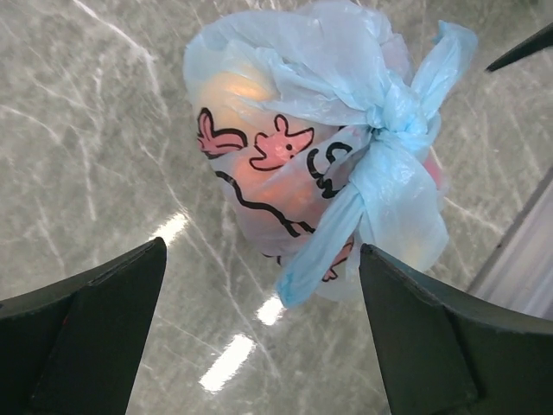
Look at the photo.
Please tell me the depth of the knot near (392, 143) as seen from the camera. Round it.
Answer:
Roughly 0.23 m
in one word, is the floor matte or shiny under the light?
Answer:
shiny
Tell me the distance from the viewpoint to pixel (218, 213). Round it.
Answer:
Roughly 0.35 m
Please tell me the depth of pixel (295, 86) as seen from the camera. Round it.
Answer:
Roughly 0.26 m
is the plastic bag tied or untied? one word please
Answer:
tied
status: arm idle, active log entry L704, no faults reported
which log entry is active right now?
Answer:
the active log entry is L704.
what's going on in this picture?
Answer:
a thin bluish plastic bag with pink and black cartoon drawings sits knotted on a grey marbled surface, between two dark gripper fingers.
